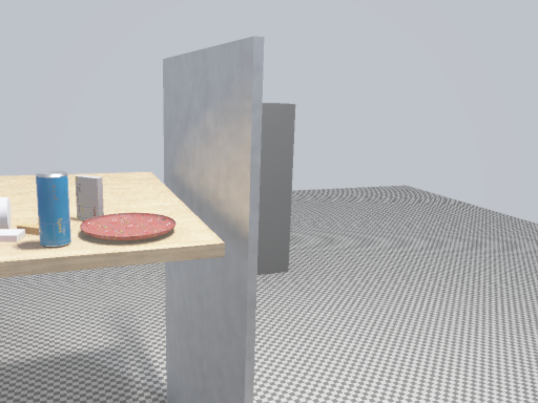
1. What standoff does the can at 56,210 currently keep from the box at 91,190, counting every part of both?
approx. 13.3 centimeters
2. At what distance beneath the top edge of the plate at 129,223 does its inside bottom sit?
approx. 1.3 centimeters
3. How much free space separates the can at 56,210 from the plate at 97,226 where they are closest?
approx. 2.6 centimeters
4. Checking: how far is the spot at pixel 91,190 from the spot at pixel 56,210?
approx. 18.5 centimeters
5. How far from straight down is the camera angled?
approx. 78 deg
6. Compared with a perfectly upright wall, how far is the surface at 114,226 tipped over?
approx. 89 deg
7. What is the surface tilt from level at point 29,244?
approx. 0 deg
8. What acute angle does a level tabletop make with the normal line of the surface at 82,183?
approx. 1 deg
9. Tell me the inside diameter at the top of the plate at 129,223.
approx. 18.5 centimeters
